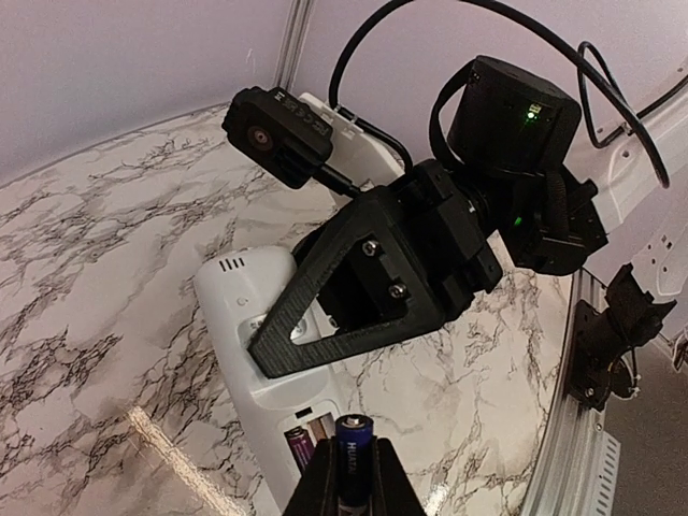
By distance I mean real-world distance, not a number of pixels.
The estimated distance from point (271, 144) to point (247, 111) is 2.0 cm.
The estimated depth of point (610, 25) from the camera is 37.5 cm.
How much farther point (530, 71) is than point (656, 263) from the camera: 18.2 cm.
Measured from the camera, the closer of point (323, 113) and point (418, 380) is point (323, 113).
